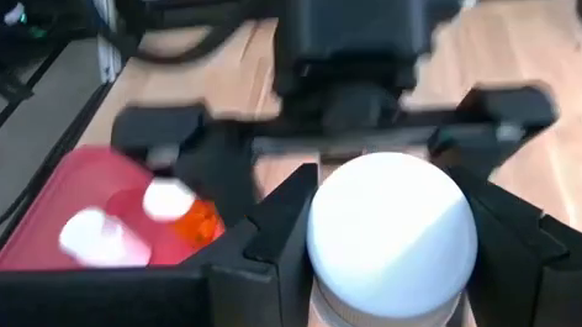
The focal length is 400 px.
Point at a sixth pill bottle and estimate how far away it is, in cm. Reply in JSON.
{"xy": [389, 228], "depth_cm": 8.0}
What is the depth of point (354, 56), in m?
0.132
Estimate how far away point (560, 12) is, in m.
0.511
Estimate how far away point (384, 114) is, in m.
0.173
